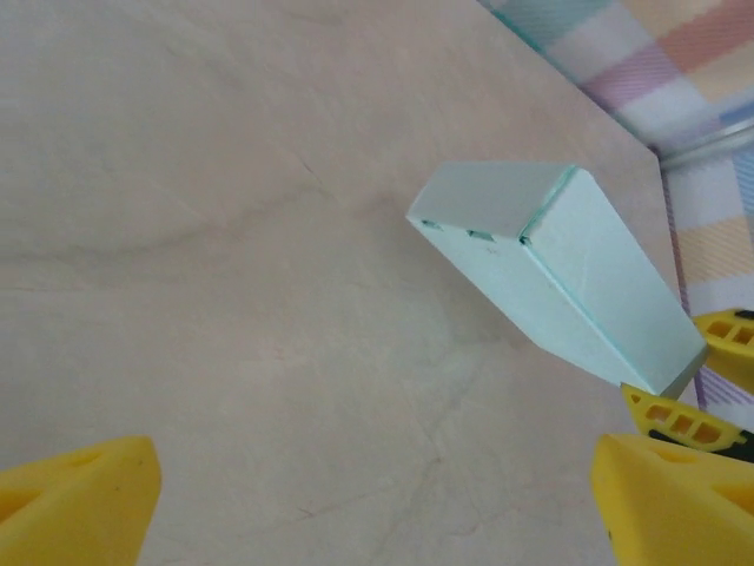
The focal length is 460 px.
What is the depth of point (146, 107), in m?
0.227
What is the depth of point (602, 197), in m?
0.194
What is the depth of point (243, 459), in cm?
21.9
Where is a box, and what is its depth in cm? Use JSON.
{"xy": [533, 230], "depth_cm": 18.6}
